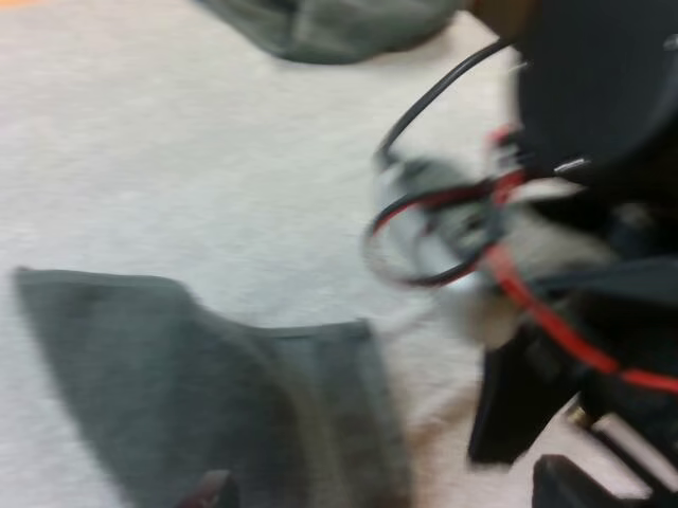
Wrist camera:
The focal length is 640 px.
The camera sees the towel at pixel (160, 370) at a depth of 366 mm.
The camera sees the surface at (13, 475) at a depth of 324 mm.
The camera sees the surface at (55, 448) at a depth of 336 mm.
